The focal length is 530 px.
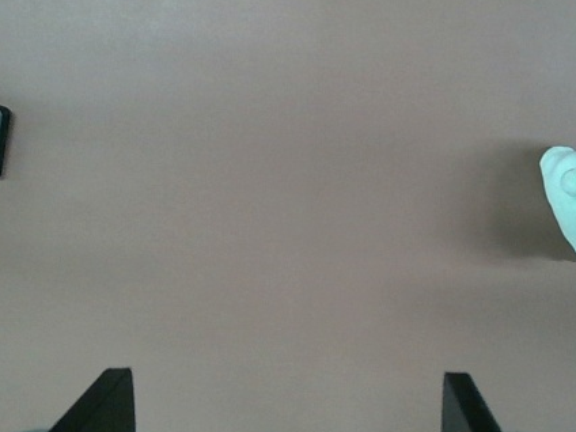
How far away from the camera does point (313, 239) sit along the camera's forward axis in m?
0.60

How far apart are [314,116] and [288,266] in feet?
0.58

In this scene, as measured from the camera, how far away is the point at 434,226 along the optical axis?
0.58m

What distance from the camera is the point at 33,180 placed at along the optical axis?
2.073 ft

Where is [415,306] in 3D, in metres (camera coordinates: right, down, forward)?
(0.148, 0.105, 0.608)

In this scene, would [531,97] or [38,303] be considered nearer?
[531,97]

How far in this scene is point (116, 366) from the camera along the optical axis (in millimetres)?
673

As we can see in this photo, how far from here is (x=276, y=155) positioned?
588 mm

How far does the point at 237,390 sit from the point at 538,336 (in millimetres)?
367

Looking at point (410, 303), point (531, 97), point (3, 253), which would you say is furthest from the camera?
point (3, 253)

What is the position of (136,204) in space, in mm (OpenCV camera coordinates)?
(-174, -14, 622)

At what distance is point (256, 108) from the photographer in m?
0.58

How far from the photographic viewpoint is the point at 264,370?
2.128 ft

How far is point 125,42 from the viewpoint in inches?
22.88

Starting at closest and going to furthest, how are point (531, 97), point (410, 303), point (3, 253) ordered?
point (531, 97) < point (410, 303) < point (3, 253)

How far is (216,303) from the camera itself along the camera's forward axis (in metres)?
0.64

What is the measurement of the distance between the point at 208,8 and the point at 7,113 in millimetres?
260

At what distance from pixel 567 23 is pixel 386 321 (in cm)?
38.1

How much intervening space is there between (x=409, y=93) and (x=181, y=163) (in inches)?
10.48

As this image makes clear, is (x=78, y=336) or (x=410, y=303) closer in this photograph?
(x=410, y=303)

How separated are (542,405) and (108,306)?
1.762 ft

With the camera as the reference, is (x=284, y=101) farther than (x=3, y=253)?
No

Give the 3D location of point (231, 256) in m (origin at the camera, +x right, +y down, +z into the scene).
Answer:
(-0.064, 0.046, 0.622)
